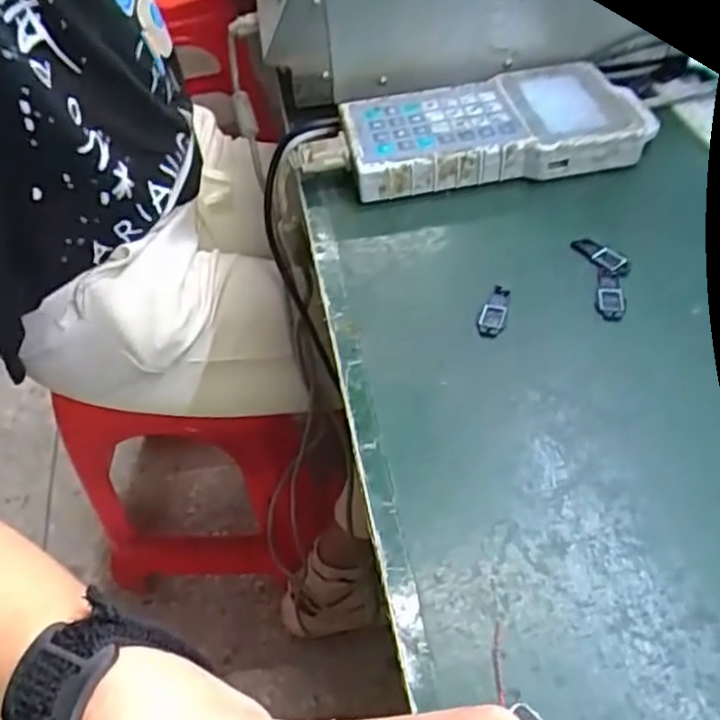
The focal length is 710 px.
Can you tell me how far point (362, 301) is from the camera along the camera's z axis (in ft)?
1.433

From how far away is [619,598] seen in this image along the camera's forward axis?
307 mm

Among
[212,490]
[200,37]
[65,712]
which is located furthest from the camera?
[200,37]

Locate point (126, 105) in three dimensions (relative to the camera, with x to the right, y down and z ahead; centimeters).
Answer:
(-20.9, -22.7, 63.2)

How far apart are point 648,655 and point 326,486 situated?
2.006ft

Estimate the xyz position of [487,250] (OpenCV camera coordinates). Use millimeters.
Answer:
(82, -71, 459)

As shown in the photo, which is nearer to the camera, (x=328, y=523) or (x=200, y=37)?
(x=328, y=523)

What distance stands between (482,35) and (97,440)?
63.0 cm

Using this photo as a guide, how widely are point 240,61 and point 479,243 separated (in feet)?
1.167

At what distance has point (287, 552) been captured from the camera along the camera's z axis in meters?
0.922

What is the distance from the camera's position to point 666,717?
0.277 meters

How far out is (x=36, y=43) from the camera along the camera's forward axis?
1.740ft

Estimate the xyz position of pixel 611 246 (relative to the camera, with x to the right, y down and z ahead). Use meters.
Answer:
(0.162, -0.073, 0.456)

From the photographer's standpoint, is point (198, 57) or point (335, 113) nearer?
point (335, 113)

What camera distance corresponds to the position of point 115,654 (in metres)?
0.219

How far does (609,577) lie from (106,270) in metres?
0.509

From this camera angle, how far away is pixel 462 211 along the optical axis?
495 millimetres

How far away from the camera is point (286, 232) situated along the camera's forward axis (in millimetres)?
554

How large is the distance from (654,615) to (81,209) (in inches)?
20.37

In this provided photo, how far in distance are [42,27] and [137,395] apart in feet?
1.109

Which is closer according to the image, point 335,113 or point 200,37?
point 335,113

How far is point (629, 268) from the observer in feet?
1.446

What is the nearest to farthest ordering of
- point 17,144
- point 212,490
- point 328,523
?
point 17,144, point 328,523, point 212,490
